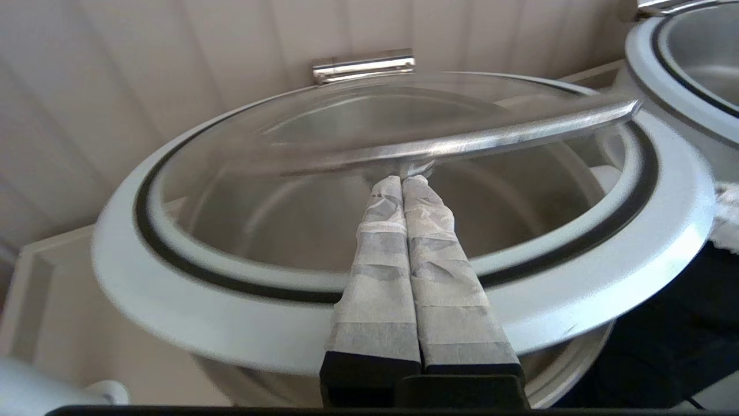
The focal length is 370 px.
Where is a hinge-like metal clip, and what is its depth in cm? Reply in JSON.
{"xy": [337, 68], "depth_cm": 42.8}
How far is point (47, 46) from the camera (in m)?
0.336
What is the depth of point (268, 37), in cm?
40.1
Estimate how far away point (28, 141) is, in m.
0.368
